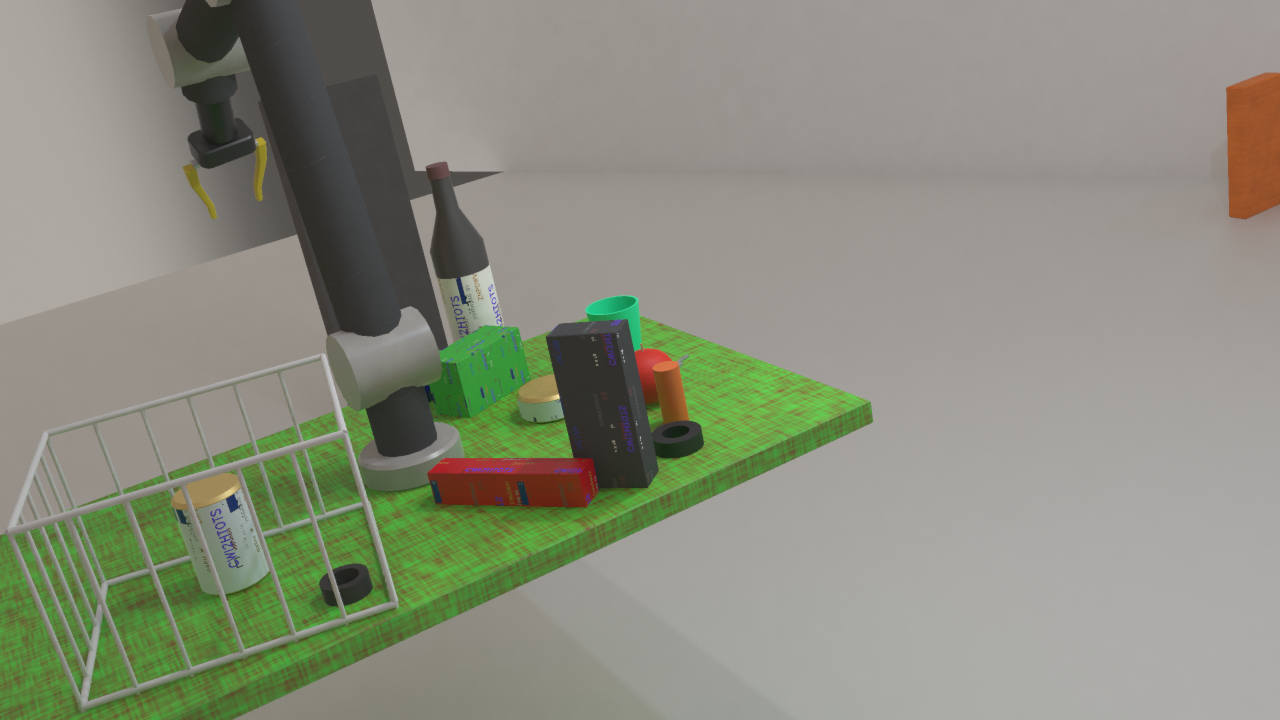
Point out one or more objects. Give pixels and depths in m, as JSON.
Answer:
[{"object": "box", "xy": [604, 401], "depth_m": 1.319}]

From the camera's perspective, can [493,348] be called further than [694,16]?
No

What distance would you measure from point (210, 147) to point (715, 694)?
44.74 inches

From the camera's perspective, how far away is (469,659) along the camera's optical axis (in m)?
2.250

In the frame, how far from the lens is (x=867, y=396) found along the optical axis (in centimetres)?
297.8

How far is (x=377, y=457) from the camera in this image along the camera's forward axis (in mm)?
1476

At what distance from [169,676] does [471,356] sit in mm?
595

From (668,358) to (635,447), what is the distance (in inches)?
9.43

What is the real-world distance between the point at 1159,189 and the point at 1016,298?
1004 millimetres

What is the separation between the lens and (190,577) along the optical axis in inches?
53.36

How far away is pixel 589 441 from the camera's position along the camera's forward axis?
1346 millimetres

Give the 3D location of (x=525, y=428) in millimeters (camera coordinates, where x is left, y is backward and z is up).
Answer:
(143, -1564, -86)

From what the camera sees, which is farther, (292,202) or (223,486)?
(292,202)

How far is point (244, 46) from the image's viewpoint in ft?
4.489

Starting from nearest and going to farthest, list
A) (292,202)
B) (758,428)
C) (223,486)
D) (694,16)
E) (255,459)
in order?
(255,459)
(223,486)
(758,428)
(292,202)
(694,16)

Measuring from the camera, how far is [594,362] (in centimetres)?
130.4

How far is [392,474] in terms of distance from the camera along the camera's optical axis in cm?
144.7

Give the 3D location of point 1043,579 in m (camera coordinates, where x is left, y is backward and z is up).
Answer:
(-0.692, -2.141, -0.377)
